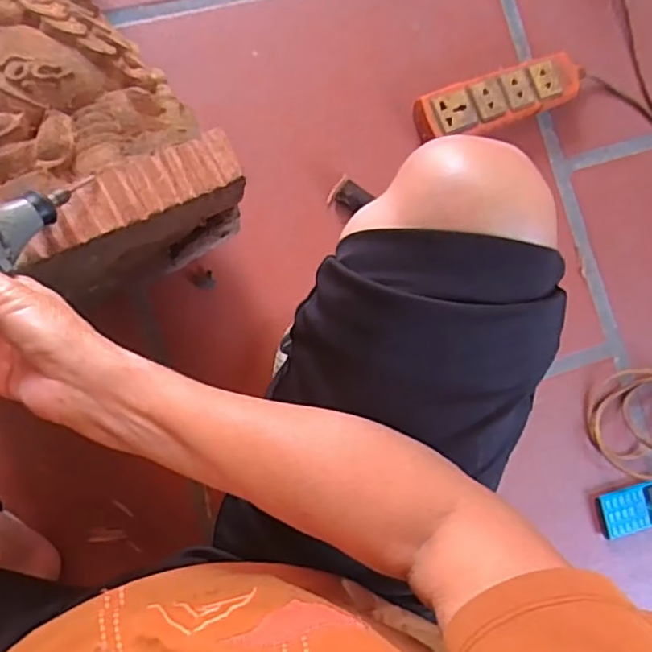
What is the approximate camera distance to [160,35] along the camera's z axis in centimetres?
67.1

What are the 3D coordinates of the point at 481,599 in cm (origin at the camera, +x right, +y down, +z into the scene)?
(6.7, 11.7, 25.7)

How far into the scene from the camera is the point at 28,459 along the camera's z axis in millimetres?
609

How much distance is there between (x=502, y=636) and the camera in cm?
23.9

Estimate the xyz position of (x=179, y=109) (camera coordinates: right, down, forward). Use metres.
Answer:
(-0.127, -0.187, 0.518)

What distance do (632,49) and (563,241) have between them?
27.5cm

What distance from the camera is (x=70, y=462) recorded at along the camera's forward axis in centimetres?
61.6

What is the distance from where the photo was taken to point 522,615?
0.240m

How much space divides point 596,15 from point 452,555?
746 millimetres

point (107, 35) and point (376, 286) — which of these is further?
point (107, 35)

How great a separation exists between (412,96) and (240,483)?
0.535m

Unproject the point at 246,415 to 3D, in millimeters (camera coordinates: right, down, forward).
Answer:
(-44, 50, 333)

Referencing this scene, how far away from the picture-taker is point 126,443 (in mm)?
341

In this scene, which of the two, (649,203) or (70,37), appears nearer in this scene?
(70,37)

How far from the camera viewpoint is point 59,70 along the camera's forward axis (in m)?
0.453

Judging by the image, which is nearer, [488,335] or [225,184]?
[488,335]

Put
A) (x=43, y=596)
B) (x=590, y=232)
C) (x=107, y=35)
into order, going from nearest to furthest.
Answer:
(x=43, y=596) → (x=107, y=35) → (x=590, y=232)

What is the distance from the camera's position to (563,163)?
742 mm

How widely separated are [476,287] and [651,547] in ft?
1.888

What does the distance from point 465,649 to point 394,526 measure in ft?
0.253

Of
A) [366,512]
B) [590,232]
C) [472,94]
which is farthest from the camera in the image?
[590,232]

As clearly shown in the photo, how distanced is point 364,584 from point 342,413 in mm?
123

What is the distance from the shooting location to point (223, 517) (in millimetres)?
448
